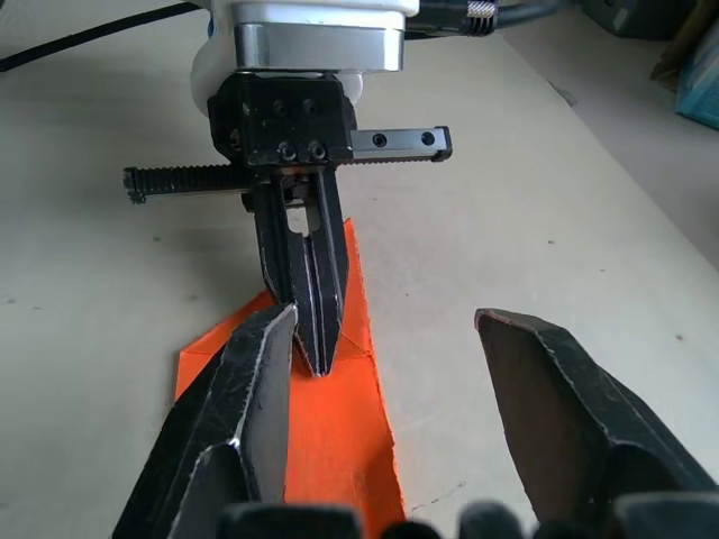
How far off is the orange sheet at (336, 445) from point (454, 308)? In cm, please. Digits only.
8.2
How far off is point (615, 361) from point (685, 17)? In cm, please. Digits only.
35.8
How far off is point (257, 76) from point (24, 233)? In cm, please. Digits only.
12.1
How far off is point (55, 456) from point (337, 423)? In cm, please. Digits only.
8.8
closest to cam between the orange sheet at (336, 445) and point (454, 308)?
orange sheet at (336, 445)
